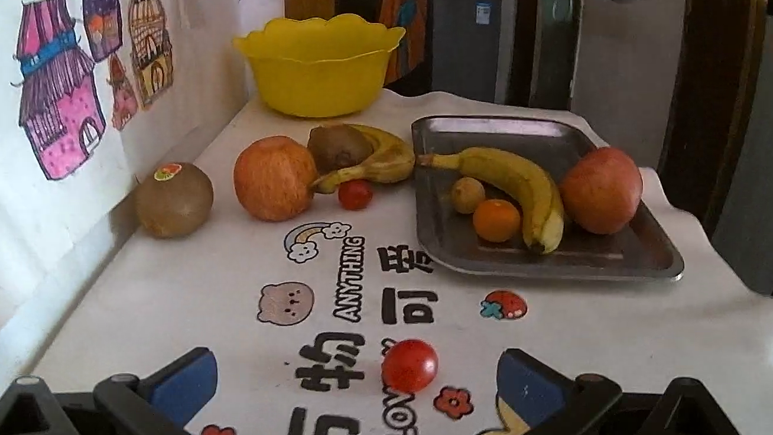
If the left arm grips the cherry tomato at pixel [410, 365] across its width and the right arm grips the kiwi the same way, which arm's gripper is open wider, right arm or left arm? right arm
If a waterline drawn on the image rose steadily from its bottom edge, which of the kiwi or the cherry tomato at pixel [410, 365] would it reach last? the kiwi
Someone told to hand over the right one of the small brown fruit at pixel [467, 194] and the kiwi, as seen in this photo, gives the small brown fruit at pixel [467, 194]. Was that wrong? no
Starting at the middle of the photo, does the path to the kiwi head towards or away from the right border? away from
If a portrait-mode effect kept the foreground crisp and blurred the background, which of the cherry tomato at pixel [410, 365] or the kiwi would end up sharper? the cherry tomato
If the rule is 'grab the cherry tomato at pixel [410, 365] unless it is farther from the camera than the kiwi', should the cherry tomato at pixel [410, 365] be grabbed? yes
